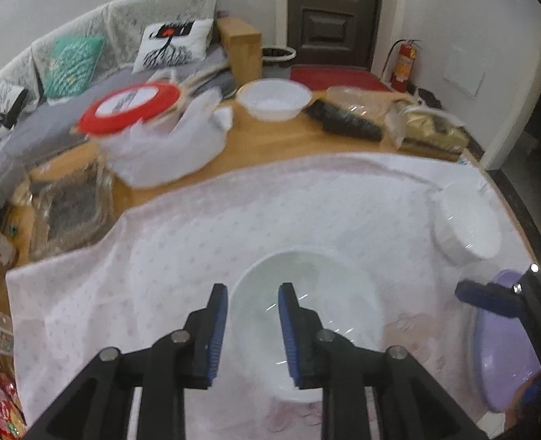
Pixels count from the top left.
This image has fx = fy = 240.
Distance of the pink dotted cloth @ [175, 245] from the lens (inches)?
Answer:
10.8in.
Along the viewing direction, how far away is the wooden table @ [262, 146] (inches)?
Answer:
15.1in.
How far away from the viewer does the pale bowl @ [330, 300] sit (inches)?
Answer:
7.6in.
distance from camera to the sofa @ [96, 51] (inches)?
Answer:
32.3in.
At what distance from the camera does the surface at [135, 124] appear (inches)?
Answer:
9.9in.
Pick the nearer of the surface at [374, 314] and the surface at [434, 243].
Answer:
The surface at [374, 314].
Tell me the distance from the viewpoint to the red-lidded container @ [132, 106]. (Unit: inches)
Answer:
10.5in.
